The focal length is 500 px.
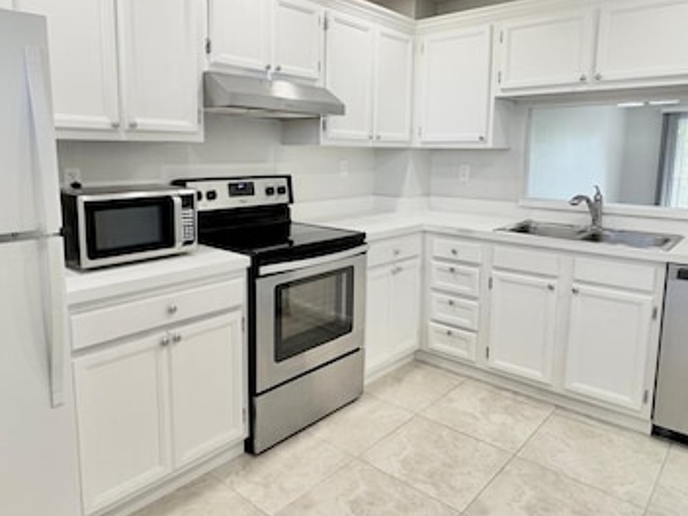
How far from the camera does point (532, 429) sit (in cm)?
274

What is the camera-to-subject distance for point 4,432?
133 cm

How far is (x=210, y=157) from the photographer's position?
2.70 m

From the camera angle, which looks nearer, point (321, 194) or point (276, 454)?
point (276, 454)

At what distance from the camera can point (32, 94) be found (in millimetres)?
1224

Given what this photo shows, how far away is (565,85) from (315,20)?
1518 mm

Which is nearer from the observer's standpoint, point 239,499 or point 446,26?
point 239,499

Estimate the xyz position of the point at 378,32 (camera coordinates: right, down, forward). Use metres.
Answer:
(0.21, -1.49, 3.20)

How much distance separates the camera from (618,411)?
2770 millimetres

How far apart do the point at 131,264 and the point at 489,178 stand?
103 inches

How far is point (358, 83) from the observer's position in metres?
3.13

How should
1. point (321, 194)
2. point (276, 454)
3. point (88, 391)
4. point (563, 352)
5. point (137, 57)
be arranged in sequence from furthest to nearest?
point (321, 194), point (563, 352), point (276, 454), point (137, 57), point (88, 391)

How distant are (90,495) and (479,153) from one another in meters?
3.11

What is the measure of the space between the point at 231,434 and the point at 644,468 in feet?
6.15

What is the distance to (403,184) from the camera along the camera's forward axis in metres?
3.83

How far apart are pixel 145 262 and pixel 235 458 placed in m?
1.02

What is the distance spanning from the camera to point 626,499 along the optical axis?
2226mm

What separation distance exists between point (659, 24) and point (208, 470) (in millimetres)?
3143

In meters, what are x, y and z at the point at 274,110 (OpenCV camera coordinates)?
(-0.36, -0.75, 2.46)

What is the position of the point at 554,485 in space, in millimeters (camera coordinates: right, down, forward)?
(891, 961, 2291)

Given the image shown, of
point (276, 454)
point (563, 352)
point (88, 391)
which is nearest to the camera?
point (88, 391)

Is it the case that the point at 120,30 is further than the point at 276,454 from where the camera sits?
No

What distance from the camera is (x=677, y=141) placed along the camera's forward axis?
2.94 m
